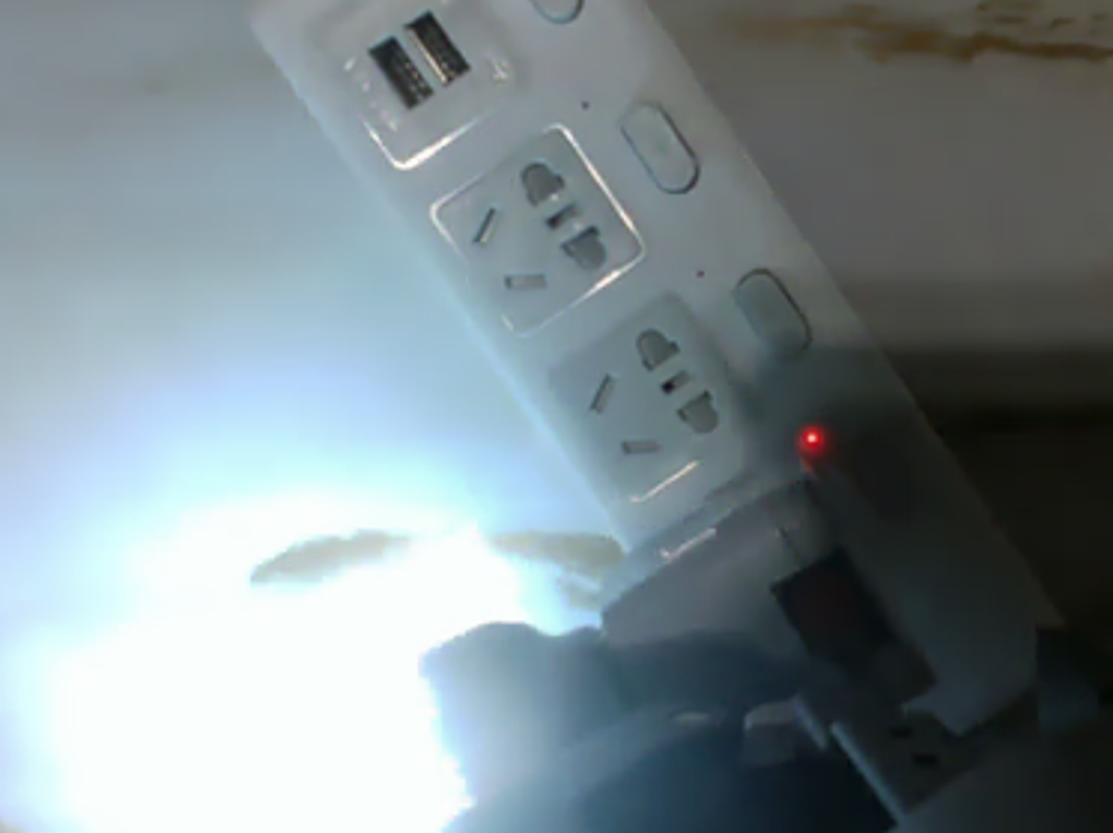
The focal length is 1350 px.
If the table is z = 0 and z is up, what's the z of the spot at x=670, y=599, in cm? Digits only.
9
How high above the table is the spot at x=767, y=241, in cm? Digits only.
3
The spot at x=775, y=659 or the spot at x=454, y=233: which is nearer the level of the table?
spot at x=454, y=233
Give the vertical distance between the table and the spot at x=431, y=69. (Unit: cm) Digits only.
3
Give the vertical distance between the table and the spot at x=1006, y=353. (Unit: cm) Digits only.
0
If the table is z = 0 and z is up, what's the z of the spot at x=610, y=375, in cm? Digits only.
3
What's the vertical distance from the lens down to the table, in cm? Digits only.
31
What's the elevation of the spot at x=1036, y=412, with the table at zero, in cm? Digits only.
0
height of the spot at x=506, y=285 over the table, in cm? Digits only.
3
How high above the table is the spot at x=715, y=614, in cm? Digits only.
9
